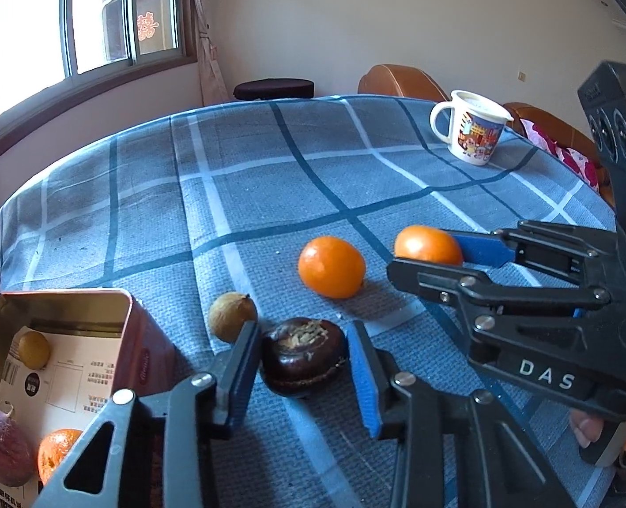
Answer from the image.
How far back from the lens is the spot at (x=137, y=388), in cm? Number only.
8.5
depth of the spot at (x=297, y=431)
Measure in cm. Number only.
10.6
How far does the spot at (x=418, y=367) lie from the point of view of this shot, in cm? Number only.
13.1
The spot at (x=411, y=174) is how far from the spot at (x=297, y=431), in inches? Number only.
10.9
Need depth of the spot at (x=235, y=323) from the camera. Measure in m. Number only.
0.130
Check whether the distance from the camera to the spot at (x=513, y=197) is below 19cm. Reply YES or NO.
NO.
